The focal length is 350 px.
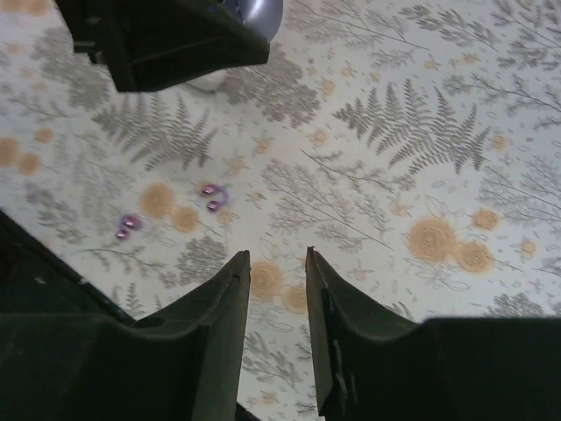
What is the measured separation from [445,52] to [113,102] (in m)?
0.382

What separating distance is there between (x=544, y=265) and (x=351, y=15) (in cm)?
32.8

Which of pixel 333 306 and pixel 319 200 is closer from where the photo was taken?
pixel 333 306

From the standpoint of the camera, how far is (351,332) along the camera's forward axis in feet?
0.212

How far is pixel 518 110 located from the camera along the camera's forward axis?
34.5 centimetres

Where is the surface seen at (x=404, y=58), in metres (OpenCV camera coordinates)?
(0.134, -0.169, 0.371)

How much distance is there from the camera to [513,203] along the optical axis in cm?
33.0

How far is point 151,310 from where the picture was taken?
0.359m

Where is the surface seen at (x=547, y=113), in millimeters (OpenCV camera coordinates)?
(267, -101, 341)

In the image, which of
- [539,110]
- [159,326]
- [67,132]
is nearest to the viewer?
[159,326]

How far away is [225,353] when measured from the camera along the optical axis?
81 millimetres

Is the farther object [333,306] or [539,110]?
[539,110]

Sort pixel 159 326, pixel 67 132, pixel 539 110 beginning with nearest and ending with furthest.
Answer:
pixel 159 326, pixel 539 110, pixel 67 132

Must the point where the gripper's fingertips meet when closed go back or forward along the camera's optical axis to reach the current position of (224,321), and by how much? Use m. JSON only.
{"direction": "back", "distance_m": 0.068}

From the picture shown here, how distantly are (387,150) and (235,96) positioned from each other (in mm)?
178

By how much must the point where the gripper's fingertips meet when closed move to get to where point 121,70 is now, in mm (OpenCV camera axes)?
(-82, -94, 29)

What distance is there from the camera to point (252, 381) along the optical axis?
0.333 meters

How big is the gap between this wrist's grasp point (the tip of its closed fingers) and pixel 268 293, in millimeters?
206

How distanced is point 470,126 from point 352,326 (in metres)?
0.350

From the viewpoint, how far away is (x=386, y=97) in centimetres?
36.6

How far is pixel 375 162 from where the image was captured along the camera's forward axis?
1.165 feet

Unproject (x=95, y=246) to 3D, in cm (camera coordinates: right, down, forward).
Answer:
(-20.5, 3.5, 38.0)

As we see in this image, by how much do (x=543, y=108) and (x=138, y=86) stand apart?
1.239 ft

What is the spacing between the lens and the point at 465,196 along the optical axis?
1.107 ft

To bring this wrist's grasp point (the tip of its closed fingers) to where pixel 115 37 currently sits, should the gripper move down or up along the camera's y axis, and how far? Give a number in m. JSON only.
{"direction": "up", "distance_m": 0.106}

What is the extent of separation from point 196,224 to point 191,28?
0.739 ft

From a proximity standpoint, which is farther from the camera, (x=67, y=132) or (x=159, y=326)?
(x=67, y=132)
